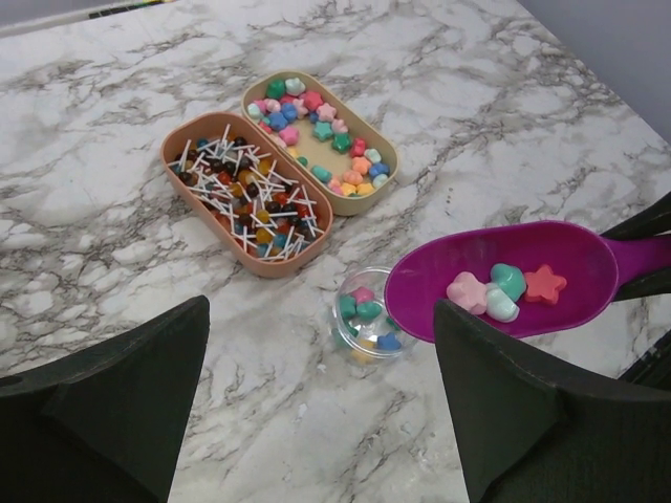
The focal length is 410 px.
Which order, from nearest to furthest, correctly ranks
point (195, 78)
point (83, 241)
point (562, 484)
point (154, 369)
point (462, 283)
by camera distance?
1. point (562, 484)
2. point (154, 369)
3. point (462, 283)
4. point (83, 241)
5. point (195, 78)

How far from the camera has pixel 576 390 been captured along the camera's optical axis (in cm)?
6.7

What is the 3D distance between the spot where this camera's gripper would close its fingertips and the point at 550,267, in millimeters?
155

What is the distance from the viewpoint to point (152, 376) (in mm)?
104

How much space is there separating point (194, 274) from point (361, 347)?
17.7cm

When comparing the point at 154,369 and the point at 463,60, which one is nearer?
the point at 154,369

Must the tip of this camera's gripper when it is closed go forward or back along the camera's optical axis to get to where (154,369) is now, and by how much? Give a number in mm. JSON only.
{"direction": "back", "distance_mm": 44}

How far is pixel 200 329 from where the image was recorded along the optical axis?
0.139 m

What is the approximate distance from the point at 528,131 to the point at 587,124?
0.106m

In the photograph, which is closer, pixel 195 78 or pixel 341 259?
pixel 341 259

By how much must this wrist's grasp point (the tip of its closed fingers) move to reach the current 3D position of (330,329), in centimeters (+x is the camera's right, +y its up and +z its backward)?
(-0.1, -5.3, -25.4)

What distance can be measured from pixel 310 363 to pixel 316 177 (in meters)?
0.192

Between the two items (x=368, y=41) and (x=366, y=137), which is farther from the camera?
(x=368, y=41)

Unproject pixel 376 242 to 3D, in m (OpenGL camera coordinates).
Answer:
(0.042, 0.016, -0.453)

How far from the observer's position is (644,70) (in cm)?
61.9

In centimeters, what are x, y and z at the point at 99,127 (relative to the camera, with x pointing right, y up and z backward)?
(-26.9, 14.5, -45.6)

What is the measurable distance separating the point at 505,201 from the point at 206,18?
472 mm

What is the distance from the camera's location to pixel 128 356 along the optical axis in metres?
0.092

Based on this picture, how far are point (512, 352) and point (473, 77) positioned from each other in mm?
602

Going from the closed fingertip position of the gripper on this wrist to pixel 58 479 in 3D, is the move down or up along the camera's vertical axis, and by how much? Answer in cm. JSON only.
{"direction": "down", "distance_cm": 2.0}

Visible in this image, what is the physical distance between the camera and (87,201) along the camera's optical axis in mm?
417

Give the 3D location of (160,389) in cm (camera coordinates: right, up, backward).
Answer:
(-4.7, -3.5, -10.9)

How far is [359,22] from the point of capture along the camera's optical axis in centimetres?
60.9

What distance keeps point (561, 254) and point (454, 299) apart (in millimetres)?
69

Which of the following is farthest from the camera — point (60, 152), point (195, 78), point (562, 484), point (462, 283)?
point (195, 78)

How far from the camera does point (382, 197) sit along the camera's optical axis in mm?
480

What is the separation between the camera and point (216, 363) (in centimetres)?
37.2
